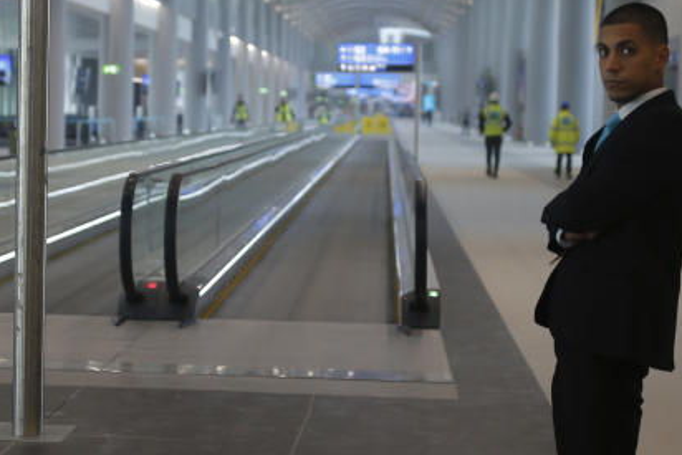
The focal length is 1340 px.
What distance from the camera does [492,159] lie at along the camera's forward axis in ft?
102

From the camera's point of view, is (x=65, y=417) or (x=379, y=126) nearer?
(x=65, y=417)

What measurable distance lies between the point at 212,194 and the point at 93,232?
3.28 metres

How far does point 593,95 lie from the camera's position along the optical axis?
44.1 meters

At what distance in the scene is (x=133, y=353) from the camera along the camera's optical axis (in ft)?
26.1

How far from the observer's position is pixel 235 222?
532 inches

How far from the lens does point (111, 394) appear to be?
268 inches

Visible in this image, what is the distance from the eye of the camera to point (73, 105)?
63426 millimetres

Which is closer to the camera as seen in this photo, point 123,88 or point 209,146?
point 209,146

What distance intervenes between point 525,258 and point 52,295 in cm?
518

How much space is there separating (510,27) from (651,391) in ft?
190

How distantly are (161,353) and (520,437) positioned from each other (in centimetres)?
264

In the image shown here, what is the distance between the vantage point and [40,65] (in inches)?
230

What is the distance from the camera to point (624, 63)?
12.1 ft

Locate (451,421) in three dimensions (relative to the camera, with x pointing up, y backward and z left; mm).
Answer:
(-921, -6458, -519)

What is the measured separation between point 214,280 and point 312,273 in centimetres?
175

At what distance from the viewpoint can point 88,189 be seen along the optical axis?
15866 mm

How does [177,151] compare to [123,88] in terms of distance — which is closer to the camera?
[177,151]

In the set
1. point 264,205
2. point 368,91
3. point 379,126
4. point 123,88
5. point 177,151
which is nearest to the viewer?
point 264,205

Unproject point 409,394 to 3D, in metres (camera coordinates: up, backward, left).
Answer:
(-0.87, -7.05, -0.35)

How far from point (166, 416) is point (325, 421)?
758mm

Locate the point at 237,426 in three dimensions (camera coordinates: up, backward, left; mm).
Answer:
(-923, -6225, 483)

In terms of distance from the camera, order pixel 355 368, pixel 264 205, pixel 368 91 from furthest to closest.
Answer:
pixel 368 91 > pixel 264 205 > pixel 355 368
